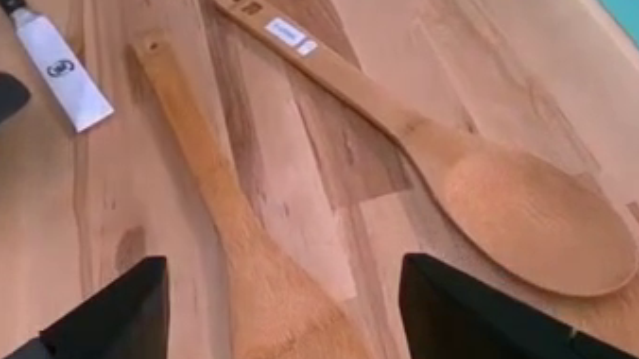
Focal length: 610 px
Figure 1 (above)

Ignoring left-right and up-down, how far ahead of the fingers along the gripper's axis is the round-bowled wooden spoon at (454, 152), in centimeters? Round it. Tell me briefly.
Approx. 20 cm.

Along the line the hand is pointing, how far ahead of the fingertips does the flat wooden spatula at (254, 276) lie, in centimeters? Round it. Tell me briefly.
Estimated 17 cm.

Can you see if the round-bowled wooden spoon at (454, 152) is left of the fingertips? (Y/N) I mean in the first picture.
N

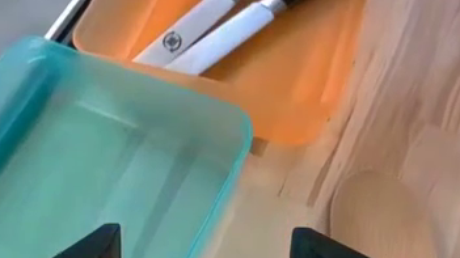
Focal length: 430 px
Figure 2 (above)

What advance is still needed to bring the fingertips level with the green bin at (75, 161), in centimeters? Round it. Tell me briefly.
Around 22 cm forward.

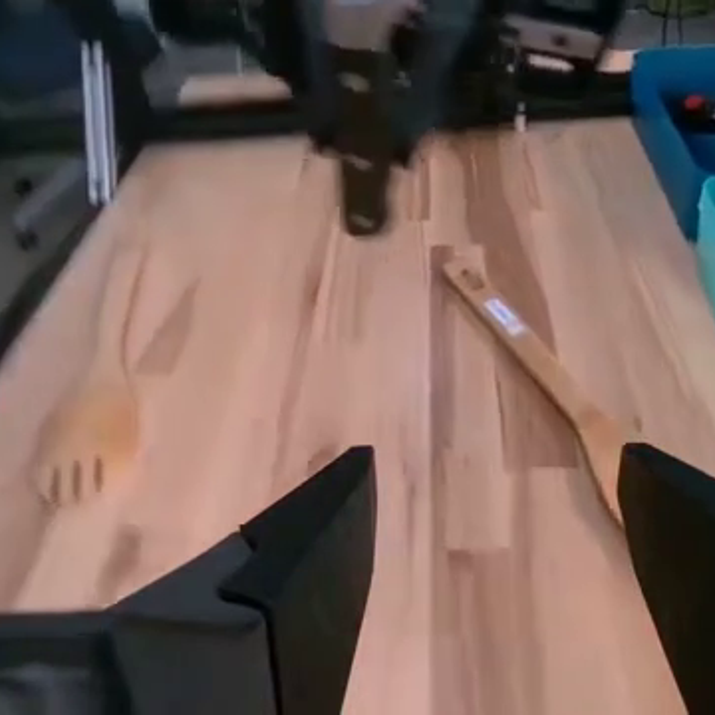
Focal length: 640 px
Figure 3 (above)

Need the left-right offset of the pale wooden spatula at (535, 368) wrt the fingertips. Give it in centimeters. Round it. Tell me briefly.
Looks like 5 cm right.

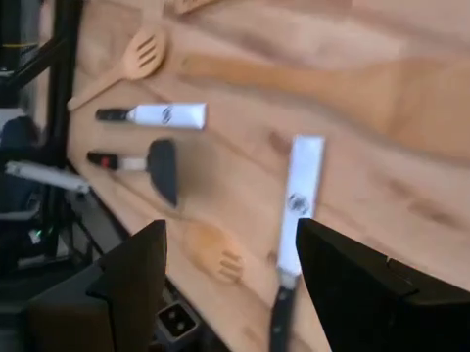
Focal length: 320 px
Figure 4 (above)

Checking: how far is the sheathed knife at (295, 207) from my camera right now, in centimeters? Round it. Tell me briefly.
Somewhere near 28 cm.

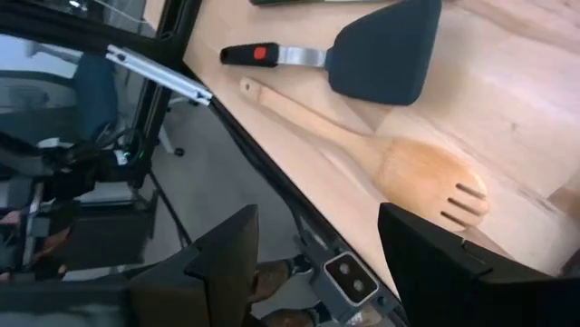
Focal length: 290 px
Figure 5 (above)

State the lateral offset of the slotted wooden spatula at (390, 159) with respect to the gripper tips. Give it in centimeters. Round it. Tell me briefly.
Just about 7 cm right.

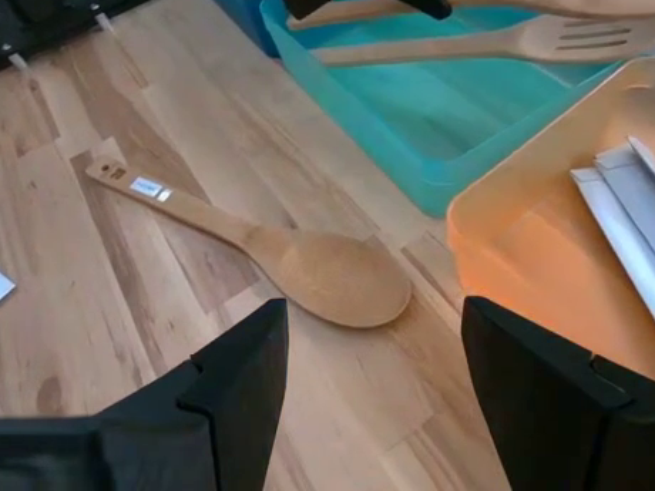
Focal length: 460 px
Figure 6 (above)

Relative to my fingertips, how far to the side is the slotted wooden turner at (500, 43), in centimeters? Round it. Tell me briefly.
Just about 10 cm right.

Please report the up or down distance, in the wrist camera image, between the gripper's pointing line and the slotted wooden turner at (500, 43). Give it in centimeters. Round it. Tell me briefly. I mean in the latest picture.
7 cm up in the wrist view.

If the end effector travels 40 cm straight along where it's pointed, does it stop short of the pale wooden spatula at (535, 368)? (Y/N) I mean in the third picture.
N

